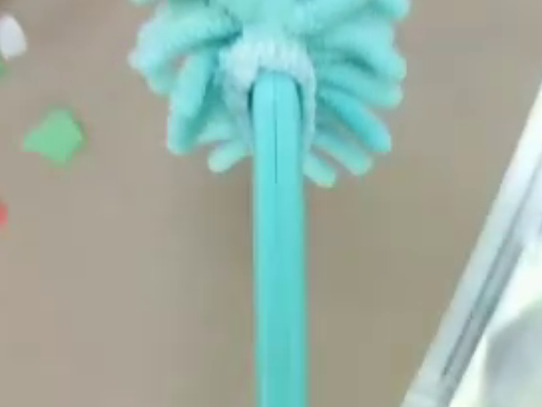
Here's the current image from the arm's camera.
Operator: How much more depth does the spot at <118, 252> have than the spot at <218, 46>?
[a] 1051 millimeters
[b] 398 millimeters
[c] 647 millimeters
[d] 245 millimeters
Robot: [b] 398 millimeters
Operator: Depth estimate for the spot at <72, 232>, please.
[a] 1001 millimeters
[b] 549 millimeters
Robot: [b] 549 millimeters
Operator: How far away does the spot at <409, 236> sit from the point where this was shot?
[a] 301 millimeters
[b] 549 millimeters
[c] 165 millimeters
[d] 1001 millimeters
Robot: [b] 549 millimeters
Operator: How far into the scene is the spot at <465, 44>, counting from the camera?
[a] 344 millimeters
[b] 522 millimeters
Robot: [b] 522 millimeters
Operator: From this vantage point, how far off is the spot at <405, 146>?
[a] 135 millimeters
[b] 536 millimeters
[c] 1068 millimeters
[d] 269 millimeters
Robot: [b] 536 millimeters
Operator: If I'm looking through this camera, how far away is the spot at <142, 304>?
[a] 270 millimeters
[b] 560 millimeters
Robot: [b] 560 millimeters
